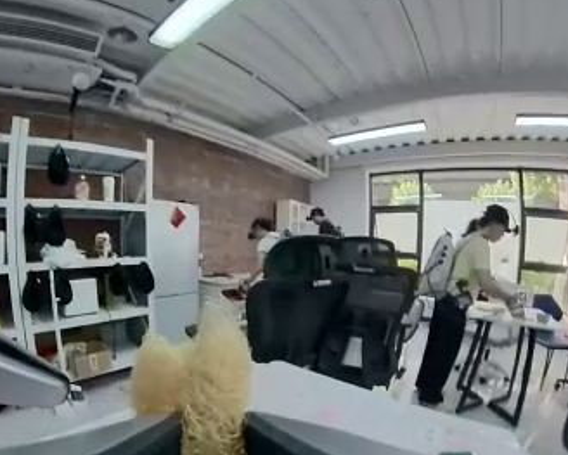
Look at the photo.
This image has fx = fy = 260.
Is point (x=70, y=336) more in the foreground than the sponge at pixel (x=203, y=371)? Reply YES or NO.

NO

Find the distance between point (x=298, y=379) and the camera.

0.56m

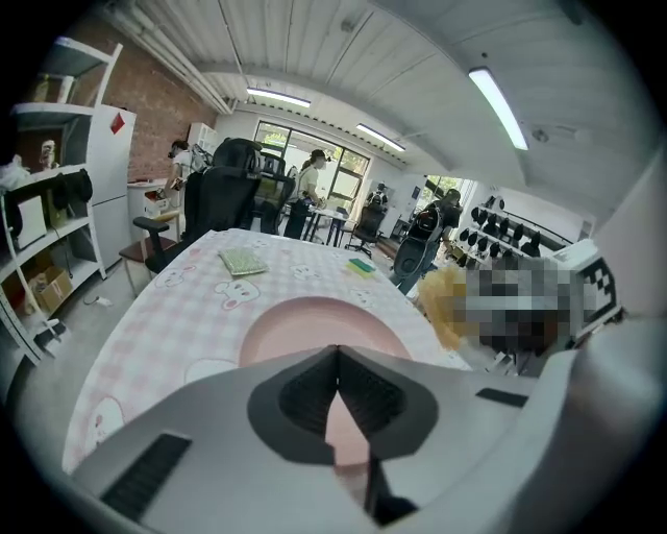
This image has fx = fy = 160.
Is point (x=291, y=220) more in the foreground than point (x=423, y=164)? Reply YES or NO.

YES

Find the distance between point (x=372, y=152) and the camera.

3.78m

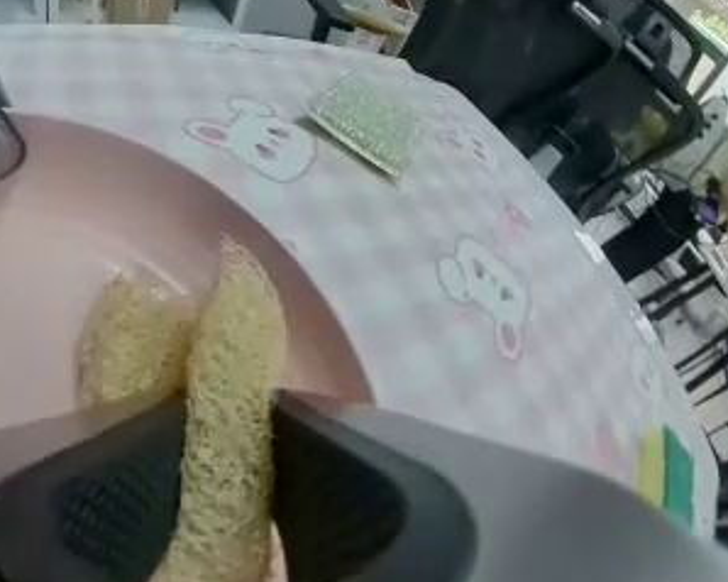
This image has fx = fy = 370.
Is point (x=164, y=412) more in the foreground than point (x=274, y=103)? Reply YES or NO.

YES

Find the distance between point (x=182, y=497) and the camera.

0.09m

